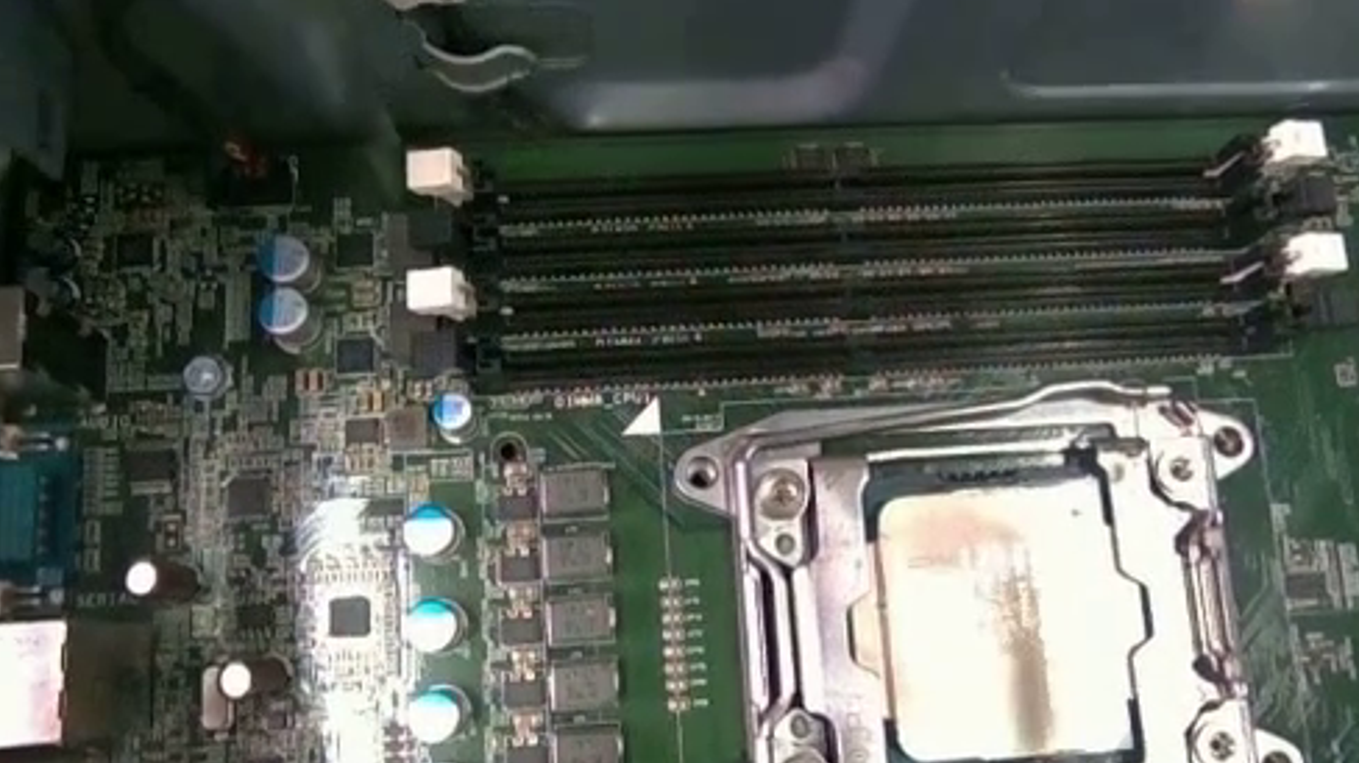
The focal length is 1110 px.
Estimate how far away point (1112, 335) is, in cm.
19.8
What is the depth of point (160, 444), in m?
0.185
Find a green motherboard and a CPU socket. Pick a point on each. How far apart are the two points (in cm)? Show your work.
Green motherboard: at (355, 460), depth ≈ 18.7 cm
CPU socket: at (992, 619), depth ≈ 18.2 cm
Offset across the image ≈ 11.0 cm
Depth offset = 18.7 − 18.2 = 0.5 cm
Straight-line distance = √(offset across the image² + depth offset²) = √(11.0² + 0.5²) = 11.0 cm
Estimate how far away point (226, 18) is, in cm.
15.8
